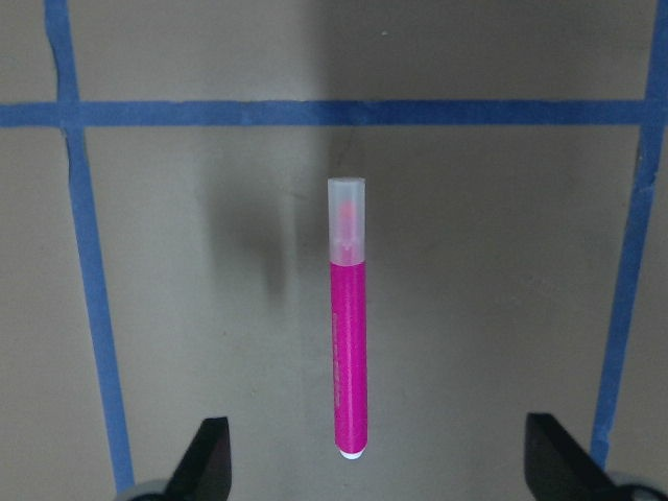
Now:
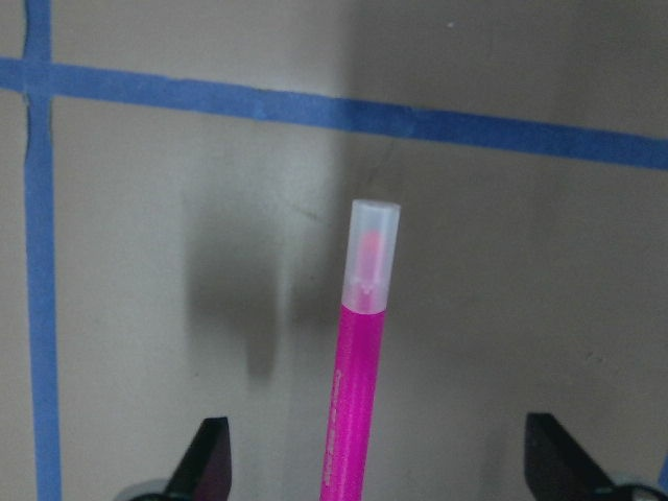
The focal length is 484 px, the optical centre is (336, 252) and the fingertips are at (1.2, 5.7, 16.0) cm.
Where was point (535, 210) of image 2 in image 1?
[470, 169]
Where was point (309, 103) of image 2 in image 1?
[284, 108]
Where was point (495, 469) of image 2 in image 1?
[471, 381]
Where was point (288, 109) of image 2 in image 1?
[268, 114]
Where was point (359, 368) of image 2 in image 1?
[351, 310]
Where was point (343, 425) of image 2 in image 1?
[344, 358]
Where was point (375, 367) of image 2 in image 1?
[363, 308]
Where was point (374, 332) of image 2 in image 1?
[358, 279]
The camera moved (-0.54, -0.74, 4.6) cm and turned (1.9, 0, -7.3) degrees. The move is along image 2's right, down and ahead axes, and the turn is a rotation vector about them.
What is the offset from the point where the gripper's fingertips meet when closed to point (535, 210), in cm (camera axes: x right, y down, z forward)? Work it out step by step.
Same point in image 1: (470, 169)
Lens distortion: small
Corrected for the turn = (470, 169) rotated by (-1.9, 0, 7.3) degrees = (478, 203)
Parallax in x = 478 - 535 = -57 px
Pixels from centre = 478 - 336 = 142 px
Depth = (focal length * move right - pixels from centre * move ahead) / parallax = (484 * (-0.54) - 142 * 4.6) / (-57) = (-261.36 - 653.2) / (-57) = -914.56 / (-57) = 16.0 cm
Right of the camera = (x - centre x) * depth / focal length = (535 - 336) * 16.0 / 484 = 6.6 cm
Down from the camera = (y - centre y) * depth / focal length = (210 - 252) * 16.0 / 484 = -1.4 cm
Offset = (right, down, depth) - fingertips = (6.6, -1.4, 16.0) - (1.2, 5.7, 16.0) = (5.4, -7.1, 0.0) cm
Between the fingers? no
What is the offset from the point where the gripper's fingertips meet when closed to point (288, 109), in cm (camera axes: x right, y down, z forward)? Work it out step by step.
Same point in image 1: (268, 114)
Lens distortion: small
Corrected for the turn = (268, 114) rotated by (-1.9, 0, 7.3) degrees = (286, 124)
Parallax in y = 124 - 109 = 15 px
Pixels from centre = 124 - 252 = -128 px
Depth = (focal length * move down - pixels from centre * move ahead) / parallax = (484 * (-0.74) - (-128) * 4.6) / 15 = (-358.16 - (-588.8)) / 15 = 230.64 / 15 = 15.4 cm
Right of the camera = (x - centre x) * depth / focal length = (288 - 336) * 15.4 / 484 = -1.5 cm
Down from the camera = (y - centre y) * depth / focal length = (109 - 252) * 15.4 / 484 = -4.6 cm
Offset = (right, down, depth) - fingertips = (-1.5, -4.6, 15.4) - (1.2, 5.7, 16.0) = (-2.7, -10.3, -0.6) cm
Between the fingers? no
